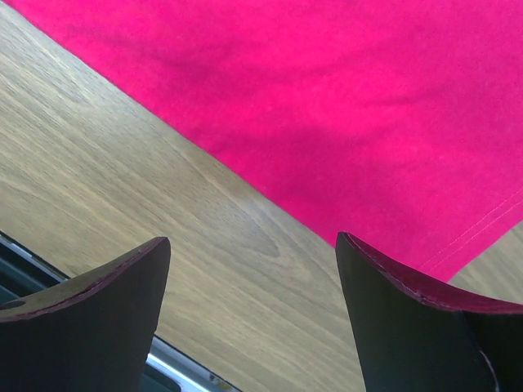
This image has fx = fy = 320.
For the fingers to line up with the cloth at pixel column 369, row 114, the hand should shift 0.067 meters right.
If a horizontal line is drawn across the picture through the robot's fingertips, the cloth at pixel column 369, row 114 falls above it.
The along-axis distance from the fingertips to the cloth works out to 0.075 meters.
